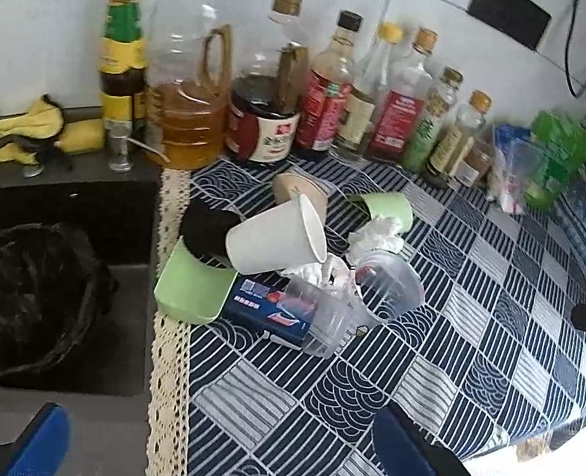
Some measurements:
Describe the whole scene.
A kitchen counter covered with a blue and white patterned cloth holds a pile of cups, crumpled tissue and a small box. A row of bottles stands along the wall behind it. To the left is a dark sink with a black plastic bag in it.

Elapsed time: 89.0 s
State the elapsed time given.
89.0 s

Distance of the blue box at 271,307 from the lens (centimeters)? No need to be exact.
Approximately 39 centimeters.

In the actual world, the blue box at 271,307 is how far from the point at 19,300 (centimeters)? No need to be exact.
Somewhere around 43 centimeters.

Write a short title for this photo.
Cluttered kitchen counter beside a sink

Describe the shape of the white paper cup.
It is a tapered cylinder that widens toward its round open rim.

